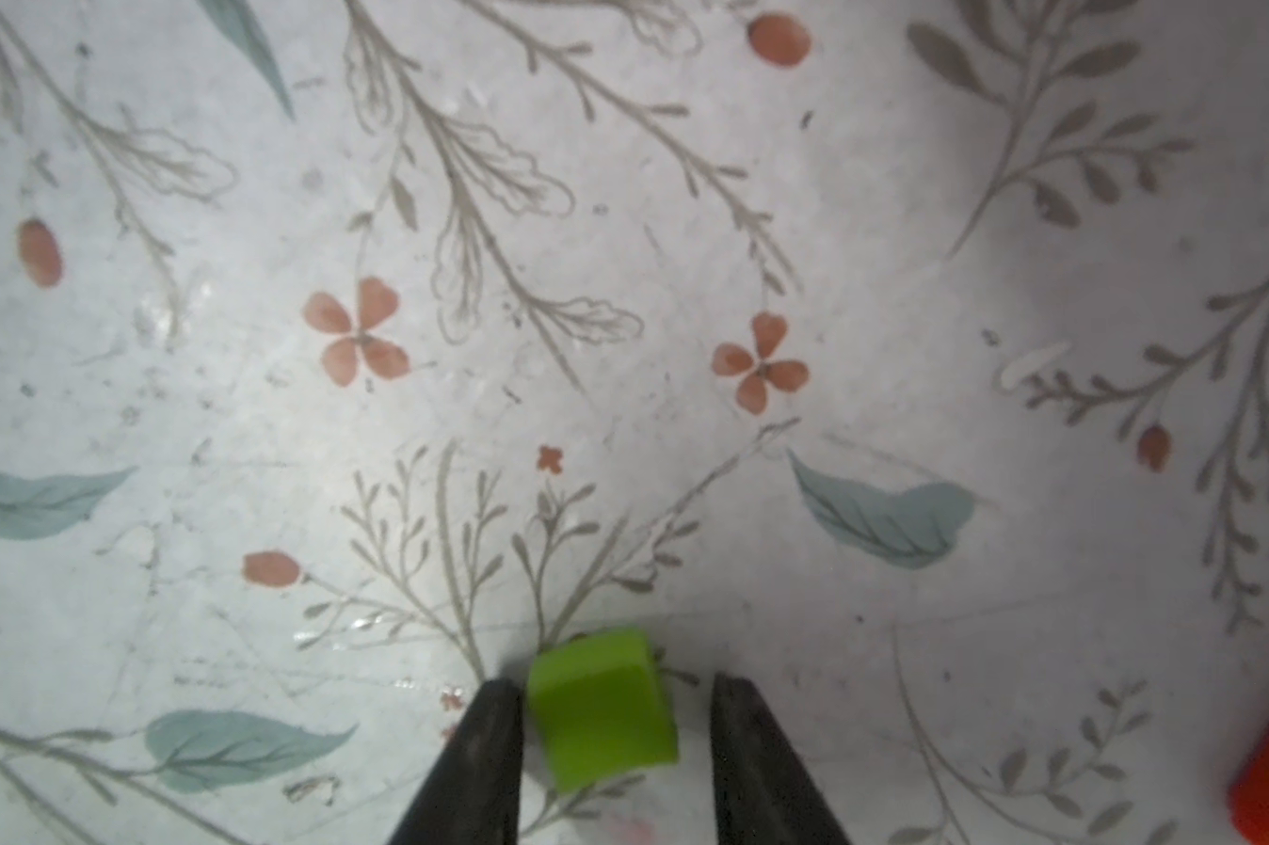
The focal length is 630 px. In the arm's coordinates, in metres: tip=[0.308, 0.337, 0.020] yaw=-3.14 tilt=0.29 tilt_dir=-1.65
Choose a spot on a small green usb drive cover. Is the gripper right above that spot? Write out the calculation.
Small green usb drive cover: pixel (601, 719)
Going straight down, the gripper lands at: (620, 719)
Error right in the image ≈ -0.003 m
Error up in the image ≈ 0.004 m
Image right, in the arm's axes = (cos(yaw), sin(yaw)) = (cos(-3.14), sin(-3.14)) = (-1.000, -0.002)
Image up, in the arm's axes = (-sin(yaw), cos(yaw)) = (0.002, -1.000)
Move = error right * image right + error up * image up = -0.003 * (-1.000, -0.002) + 0.004 * (0.002, -1.000) = (0.003, -0.004) m
New position = tip + move = (0.308, 0.337) + (0.003, -0.004) = (0.311, 0.333) m
Distance to move = sqrt(0.003^2 + (-0.004)^2) = 0.005 m
Lined up (within 0.02 m)? 0.005 < 0.02, so yes
